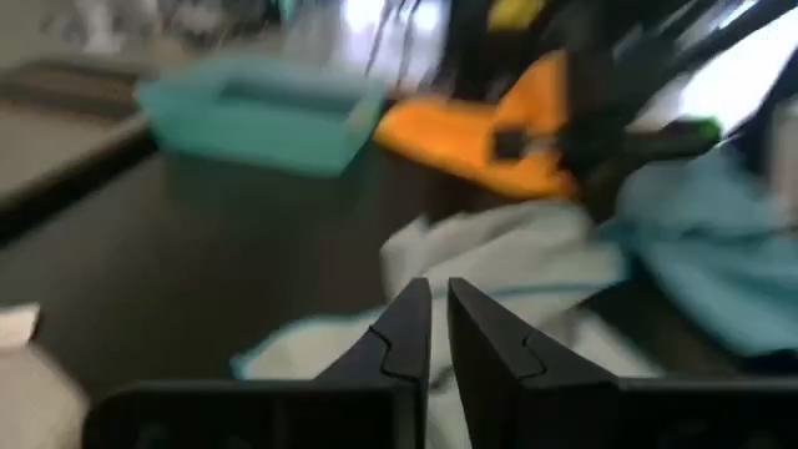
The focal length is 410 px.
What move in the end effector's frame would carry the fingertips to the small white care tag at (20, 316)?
Go 27.2 cm to the left, 9.5 cm down and 13.9 cm forward.
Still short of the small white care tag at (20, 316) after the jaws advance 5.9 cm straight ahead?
Yes.
